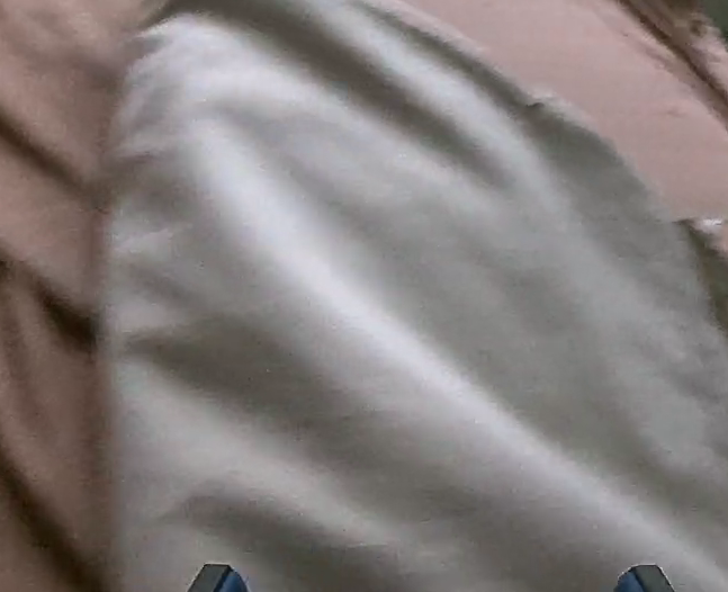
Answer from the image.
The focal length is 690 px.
Distance between the cream garment at (420, 401) and the spot at pixel (348, 367) please
Use centimetres. Roughly is fine. Leave out the unit.
2

the depth at the cream garment at (420, 401)? Use centimetres. Roughly is fine. Leave out the unit.
18

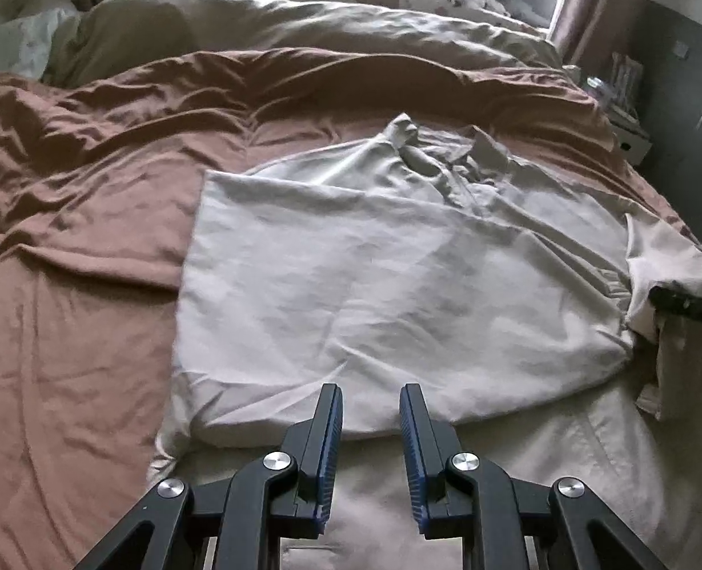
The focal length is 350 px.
Distance between the rumpled beige duvet at (308, 21) and the large beige zip-neck garment at (394, 261) please
Use centimetres. Roughly is fine. Leave out the unit.
71

the depth at the spot at pixel (345, 91)? Use centimetres. Roughly is fine. Leave out the unit.
51

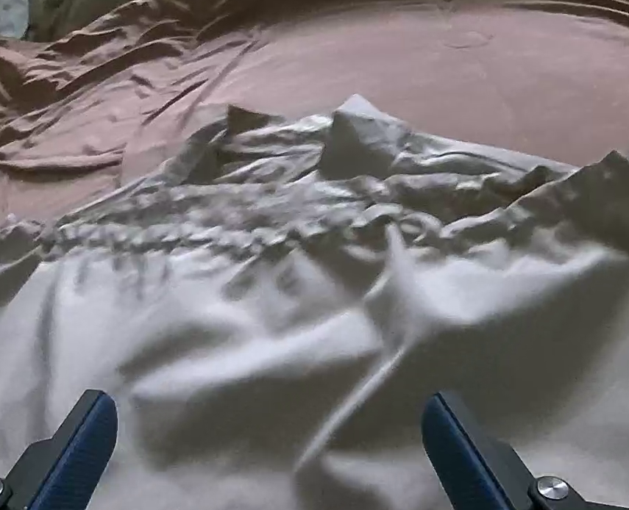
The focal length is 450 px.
Distance between the spot at pixel (370, 350) and the spot at pixel (338, 161) please
Use centimetres. Roughly is fine. Leave out the unit.
15

the depth at the spot at pixel (338, 161)? Use centimetres. Roughly is fine. Leave out the unit.
31

